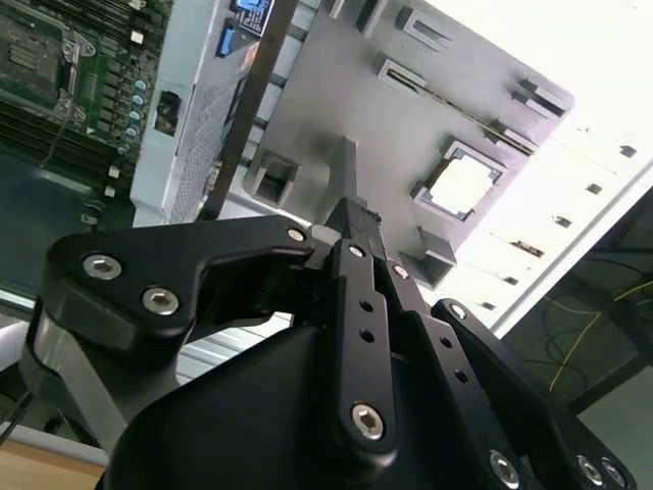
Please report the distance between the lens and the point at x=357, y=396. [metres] 0.068 metres
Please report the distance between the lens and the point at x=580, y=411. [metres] 1.783 metres
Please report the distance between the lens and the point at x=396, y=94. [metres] 0.331 metres
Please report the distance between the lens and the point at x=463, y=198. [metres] 0.363 metres
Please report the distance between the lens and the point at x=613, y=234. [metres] 1.263 metres
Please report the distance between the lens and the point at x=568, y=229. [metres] 0.399 metres
